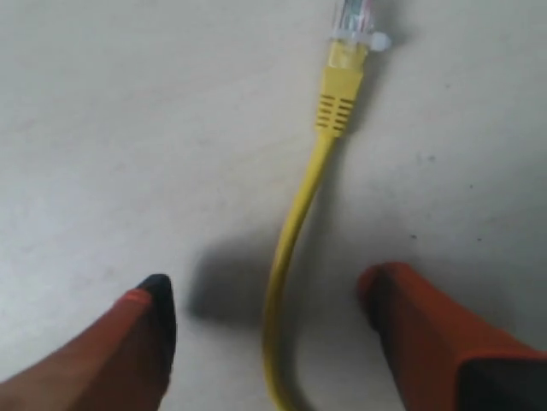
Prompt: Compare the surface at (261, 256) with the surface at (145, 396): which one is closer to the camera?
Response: the surface at (145, 396)

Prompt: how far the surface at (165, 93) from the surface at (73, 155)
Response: 3.6 cm

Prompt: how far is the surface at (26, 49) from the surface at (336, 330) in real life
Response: 13.3 cm

